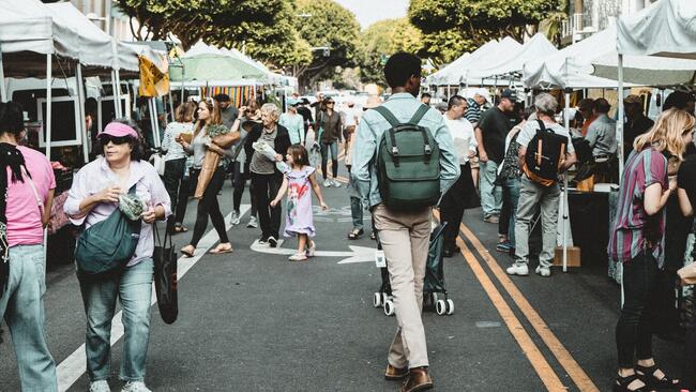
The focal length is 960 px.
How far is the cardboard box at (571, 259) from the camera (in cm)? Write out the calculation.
Edge pixels: (554, 257), (580, 256)
Actual size ≈ 28.0 cm
Size in pixels = √((580 - 554)² + (257 - 256)²) = 26 px
Distance = focal length · actual size / size in pixels = 960 · 28.0 / 26 = 1033.8 cm
